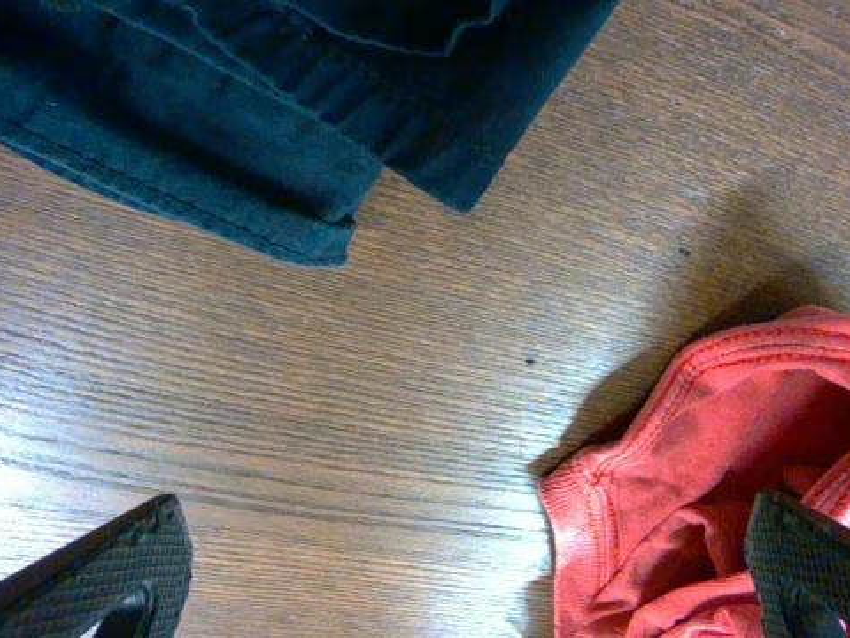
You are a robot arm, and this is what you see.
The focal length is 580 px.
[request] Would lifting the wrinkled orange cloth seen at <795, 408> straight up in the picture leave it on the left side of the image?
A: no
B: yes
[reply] A
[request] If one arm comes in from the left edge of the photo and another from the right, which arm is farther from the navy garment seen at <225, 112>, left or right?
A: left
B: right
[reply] B
